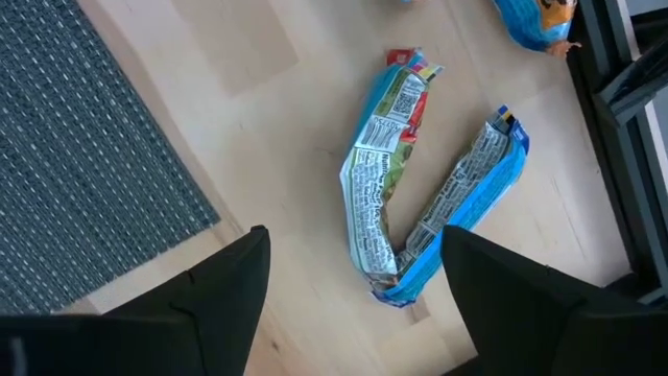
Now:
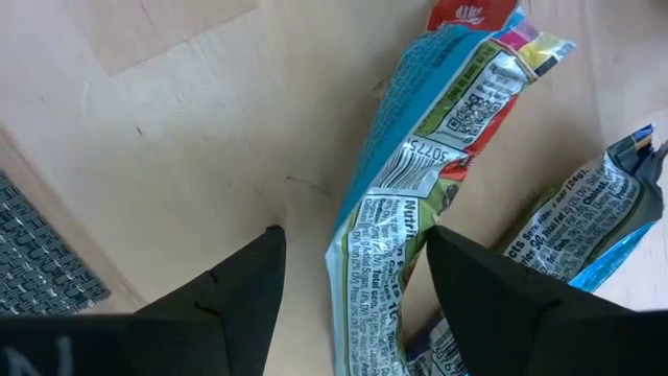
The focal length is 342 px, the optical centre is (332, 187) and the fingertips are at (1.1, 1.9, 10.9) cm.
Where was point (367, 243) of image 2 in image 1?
[361, 173]
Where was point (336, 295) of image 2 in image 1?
[347, 198]
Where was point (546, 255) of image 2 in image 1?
[465, 183]
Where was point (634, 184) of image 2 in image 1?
[504, 137]
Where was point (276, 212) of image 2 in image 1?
[312, 167]
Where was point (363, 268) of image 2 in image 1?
[360, 185]
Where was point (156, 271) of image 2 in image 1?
[246, 205]
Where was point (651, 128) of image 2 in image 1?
[506, 107]
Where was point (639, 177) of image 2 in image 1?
[510, 134]
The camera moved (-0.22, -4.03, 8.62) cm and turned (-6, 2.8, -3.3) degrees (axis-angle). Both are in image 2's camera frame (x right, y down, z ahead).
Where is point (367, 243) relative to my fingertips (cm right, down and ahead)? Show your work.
Same point in image 1: (361, 173)
Lens distortion: small
Without the rotation = (361, 173) rotated by (6, -2.8, 3.3) degrees = (346, 138)
Parallax in y = 138 - 243 = -105 px
Pixels from centre = 138 - 187 = -49 px
Depth = (focal length * move down - pixels from centre * move ahead) / parallax = (342 * (-4.03) - (-49) * 8.62) / (-105) = (-1378.26 - (-422.38)) / (-105) = -955.88 / (-105) = 9.1 cm
Right of the camera = (x - centre x) * depth / focal length = (367 - 332) * 9.1 / 342 = 0.9 cm
Down from the camera = (y - centre y) * depth / focal length = (243 - 187) * 9.1 / 342 = 1.5 cm
Offset = (right, down, depth) - fingertips = (0.9, 1.5, 9.1) - (1.1, 1.9, 10.9) = (-0.2, -0.4, -1.8) cm
If I closed now, would that point be between the fingertips? yes
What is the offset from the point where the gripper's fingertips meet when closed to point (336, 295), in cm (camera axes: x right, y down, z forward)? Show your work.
Same point in image 1: (347, 198)
Lens distortion: small
Without the rotation = (347, 198) rotated by (6, -2.8, 3.3) degrees = (331, 163)
Parallax in y = 163 - 295 = -132 px
Pixels from centre = 163 - 187 = -24 px
Depth = (focal length * move down - pixels from centre * move ahead) / parallax = (342 * (-4.03) - (-24) * 8.62) / (-132) = (-1378.26 - (-206.88)) / (-132) = -1171.38 / (-132) = 8.9 cm
Right of the camera = (x - centre x) * depth / focal length = (336 - 332) * 8.9 / 342 = 0.1 cm
Down from the camera = (y - centre y) * depth / focal length = (295 - 187) * 8.9 / 342 = 2.8 cm
Offset = (right, down, depth) - fingertips = (0.1, 2.8, 8.9) - (1.1, 1.9, 10.9) = (-1.0, 0.9, -2.0) cm
If I closed now, would that point be between the fingertips? yes
